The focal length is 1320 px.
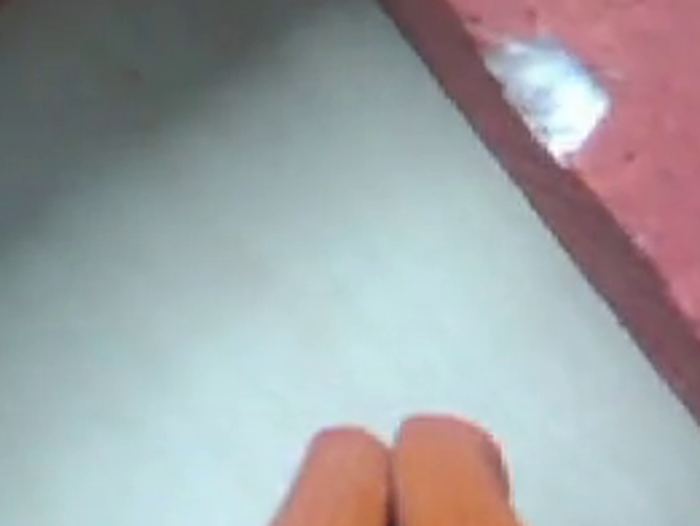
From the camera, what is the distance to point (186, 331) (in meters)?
0.174

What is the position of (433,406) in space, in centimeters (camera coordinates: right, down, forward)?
(1.1, 1.9, 18.0)

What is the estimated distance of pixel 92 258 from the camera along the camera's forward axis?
0.562 ft

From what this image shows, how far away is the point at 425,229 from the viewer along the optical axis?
0.574 feet

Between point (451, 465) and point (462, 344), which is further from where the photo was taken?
point (462, 344)

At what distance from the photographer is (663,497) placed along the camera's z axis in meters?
0.185

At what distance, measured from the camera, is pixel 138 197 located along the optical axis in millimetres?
170

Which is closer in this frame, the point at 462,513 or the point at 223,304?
the point at 462,513

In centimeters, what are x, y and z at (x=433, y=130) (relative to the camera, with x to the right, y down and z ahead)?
(1.1, -1.7, 17.3)

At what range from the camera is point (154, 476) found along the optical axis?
177 mm

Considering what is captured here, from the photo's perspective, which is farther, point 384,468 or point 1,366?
point 1,366

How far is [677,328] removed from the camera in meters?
0.140

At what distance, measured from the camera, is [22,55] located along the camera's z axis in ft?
0.544

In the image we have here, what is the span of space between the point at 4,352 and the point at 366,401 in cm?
4.7

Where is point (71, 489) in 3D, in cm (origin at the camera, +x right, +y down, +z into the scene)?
(-3.6, 2.9, 17.6)

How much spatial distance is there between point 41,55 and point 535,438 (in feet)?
0.271

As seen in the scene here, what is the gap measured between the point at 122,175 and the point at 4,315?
0.076 feet

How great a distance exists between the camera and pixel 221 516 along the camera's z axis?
0.179 metres
